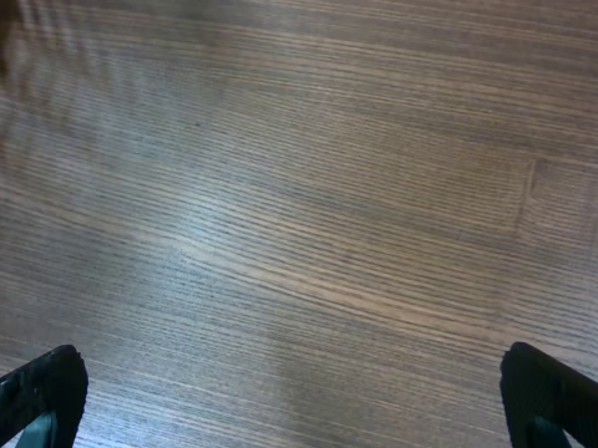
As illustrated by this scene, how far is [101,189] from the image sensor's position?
0.214 meters

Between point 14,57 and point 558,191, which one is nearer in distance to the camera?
point 558,191

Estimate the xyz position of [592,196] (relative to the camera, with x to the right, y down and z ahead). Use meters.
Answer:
(0.143, -0.014, 0.197)

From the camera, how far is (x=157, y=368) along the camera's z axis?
0.201 metres

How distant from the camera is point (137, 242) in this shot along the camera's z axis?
0.209 meters

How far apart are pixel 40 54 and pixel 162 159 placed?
0.098 meters

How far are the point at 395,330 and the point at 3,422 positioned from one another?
6.35 inches

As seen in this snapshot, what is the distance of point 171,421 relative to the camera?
7.78 inches

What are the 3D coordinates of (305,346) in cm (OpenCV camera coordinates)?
(0.3, 6.0, 19.7)

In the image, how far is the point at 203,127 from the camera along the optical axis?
8.44 inches

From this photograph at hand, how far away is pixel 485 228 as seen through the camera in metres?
0.199

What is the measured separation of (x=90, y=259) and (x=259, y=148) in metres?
0.106

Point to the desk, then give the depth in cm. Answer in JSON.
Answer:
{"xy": [308, 212], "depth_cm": 20.5}

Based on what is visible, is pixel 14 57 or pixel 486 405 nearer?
pixel 486 405

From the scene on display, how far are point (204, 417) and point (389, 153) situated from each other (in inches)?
6.31

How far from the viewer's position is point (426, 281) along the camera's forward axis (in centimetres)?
19.7

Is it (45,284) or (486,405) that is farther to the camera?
(45,284)

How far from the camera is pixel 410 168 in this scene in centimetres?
20.5
